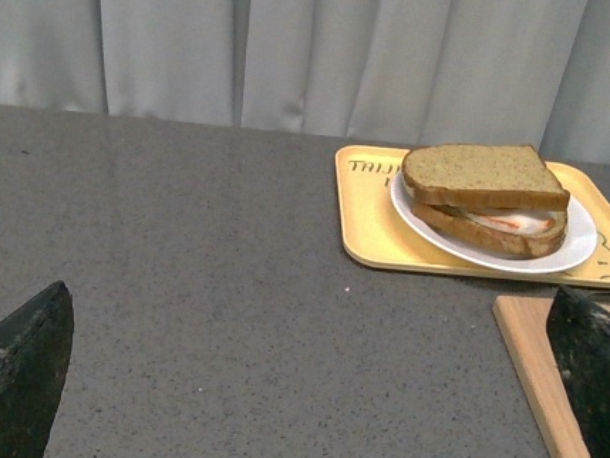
Prompt: What's the depth of pixel (95, 420) in this frame?
a) 0.647 m
b) 0.379 m
Response: b

Prompt: If I'm looking through this camera, how far away is pixel (437, 289)?
a) 0.534 m
b) 0.298 m
c) 0.093 m
d) 0.166 m
Response: a

Prompt: Of pixel (223, 179) and pixel (73, 236), which lies nearer to the camera?
a) pixel (223, 179)
b) pixel (73, 236)
Response: b

Prompt: Find the distance between pixel (10, 167) and the camera.
a) 0.625 m
b) 0.394 m
Response: a

Prompt: distance from camera to pixel (349, 3)?
a) 2.486 m
b) 1.282 m
c) 0.661 m
Response: c

Prompt: What's the depth of pixel (565, 320) in this frame?
a) 0.034 m
b) 0.099 m
c) 0.049 m
d) 0.069 m
Response: b

Prompt: Between pixel (349, 3) and pixel (437, 289), how far is it?
a) 0.652 m
b) 0.351 m
c) 0.189 m
Response: b

